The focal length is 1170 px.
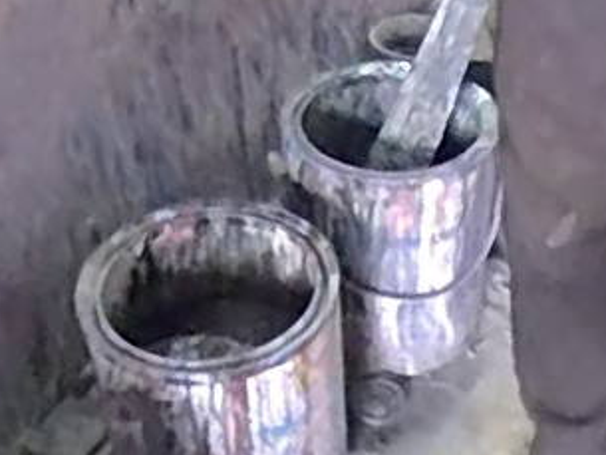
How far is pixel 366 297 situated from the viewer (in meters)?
0.902

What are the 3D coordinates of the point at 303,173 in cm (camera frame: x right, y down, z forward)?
(0.0, -3.9, 85.9)

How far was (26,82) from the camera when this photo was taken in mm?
783

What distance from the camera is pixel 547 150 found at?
0.559 meters

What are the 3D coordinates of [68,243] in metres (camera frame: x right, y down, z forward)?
(-0.177, 0.012, 0.900)

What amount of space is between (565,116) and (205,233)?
0.358 m

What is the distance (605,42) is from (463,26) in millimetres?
420

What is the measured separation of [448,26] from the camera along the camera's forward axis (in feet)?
3.059

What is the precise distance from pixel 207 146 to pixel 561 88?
1.722 feet

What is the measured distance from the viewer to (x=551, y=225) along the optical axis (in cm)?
60.7

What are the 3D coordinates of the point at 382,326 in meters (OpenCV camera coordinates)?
(0.063, 0.079, 0.922)

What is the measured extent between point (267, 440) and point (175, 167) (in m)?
0.311

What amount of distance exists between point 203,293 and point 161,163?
138 millimetres

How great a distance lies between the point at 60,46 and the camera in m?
0.796

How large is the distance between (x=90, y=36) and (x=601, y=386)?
42.0cm

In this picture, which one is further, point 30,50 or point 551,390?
point 30,50

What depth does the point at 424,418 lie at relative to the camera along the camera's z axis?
93.5 cm

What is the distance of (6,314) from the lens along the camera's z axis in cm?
86.2

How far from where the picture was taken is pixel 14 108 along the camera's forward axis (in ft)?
2.576

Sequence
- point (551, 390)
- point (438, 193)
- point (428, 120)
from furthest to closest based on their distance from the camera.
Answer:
point (428, 120) → point (438, 193) → point (551, 390)

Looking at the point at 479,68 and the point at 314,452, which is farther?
the point at 479,68

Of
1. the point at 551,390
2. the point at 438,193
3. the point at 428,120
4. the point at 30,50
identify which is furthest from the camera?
the point at 428,120
